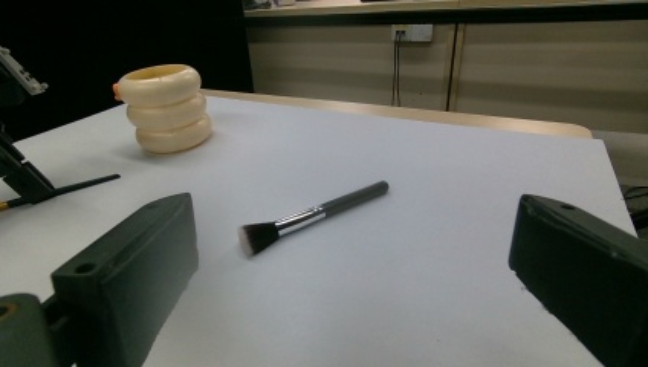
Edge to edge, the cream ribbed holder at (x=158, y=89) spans 9.7 cm.
